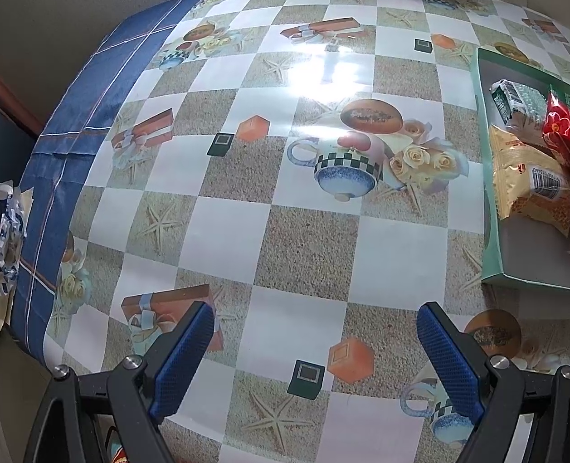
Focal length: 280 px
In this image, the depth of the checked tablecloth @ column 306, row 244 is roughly 19.2cm.
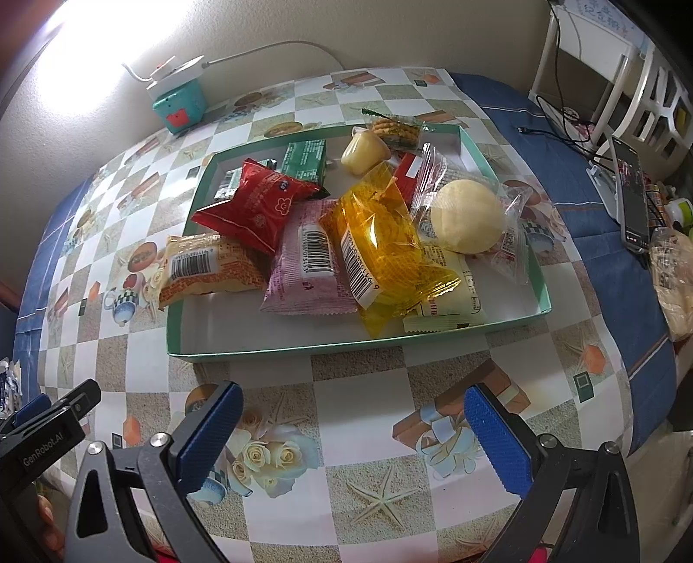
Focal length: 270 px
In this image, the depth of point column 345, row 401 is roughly 17.2cm.
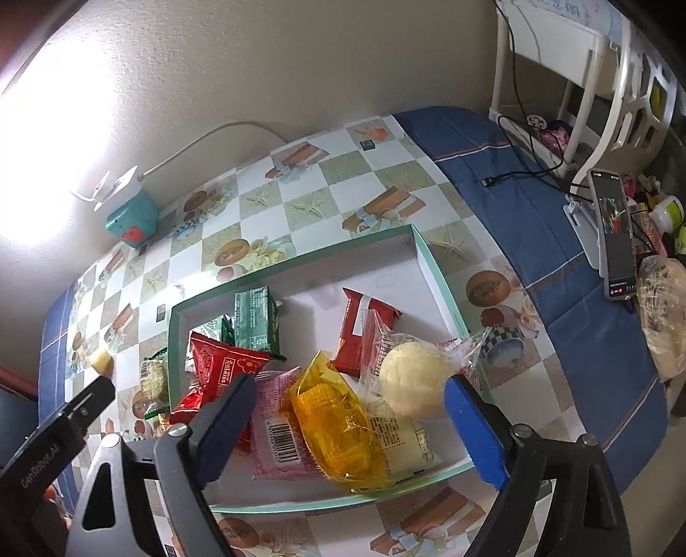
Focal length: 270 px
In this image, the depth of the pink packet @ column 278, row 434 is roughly 17.4cm.
